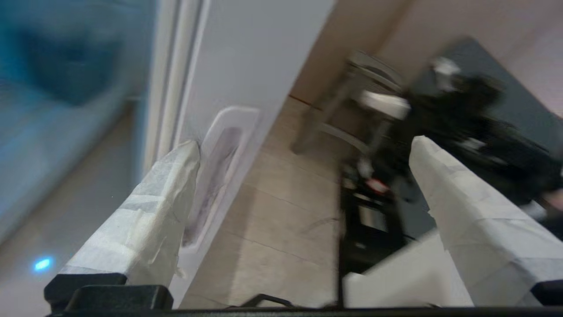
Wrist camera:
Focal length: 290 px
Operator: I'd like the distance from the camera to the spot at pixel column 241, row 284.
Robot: 131.9 cm from the camera.
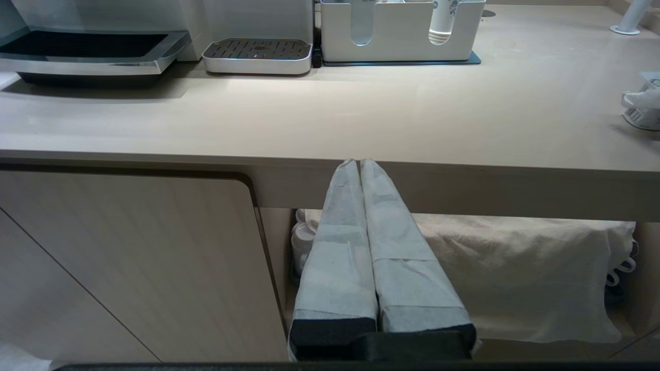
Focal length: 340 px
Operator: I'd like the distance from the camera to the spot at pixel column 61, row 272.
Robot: 66.9 cm from the camera.
